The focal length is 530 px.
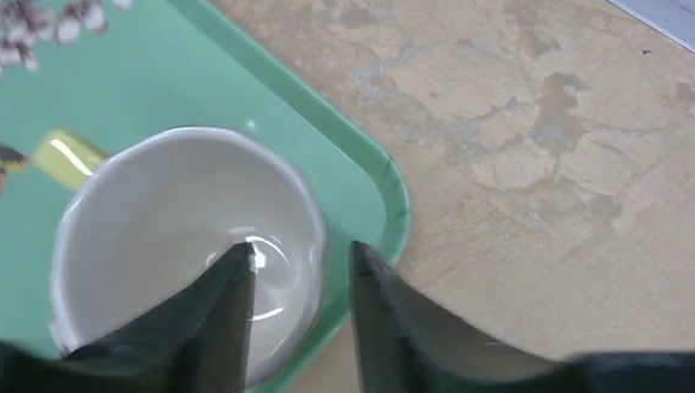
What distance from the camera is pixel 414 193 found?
10.90 inches

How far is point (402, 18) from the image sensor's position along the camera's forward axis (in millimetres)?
302

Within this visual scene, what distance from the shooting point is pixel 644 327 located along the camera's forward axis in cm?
26.6

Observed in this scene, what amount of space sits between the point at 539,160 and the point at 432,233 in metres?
0.07

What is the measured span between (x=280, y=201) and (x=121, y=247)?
2.16 inches

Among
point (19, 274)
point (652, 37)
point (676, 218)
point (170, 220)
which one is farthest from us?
point (652, 37)

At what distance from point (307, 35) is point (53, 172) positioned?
159 millimetres

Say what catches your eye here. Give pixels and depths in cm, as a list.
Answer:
- mug (168,220): 16.9 cm
- handle (65,153): 26.8 cm

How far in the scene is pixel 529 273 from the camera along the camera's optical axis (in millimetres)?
270

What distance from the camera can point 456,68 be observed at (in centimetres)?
29.6

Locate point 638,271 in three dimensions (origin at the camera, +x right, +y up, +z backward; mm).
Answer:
(144, -37, -272)

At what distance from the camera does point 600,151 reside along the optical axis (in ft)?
0.94

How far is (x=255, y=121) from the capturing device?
282 mm

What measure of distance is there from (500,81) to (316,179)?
11.5 centimetres

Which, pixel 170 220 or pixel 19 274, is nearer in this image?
pixel 170 220

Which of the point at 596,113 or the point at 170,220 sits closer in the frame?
the point at 170,220

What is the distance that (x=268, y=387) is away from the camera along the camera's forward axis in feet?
0.81

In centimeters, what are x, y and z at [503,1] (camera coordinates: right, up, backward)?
(8.9, 11.2, -30.6)
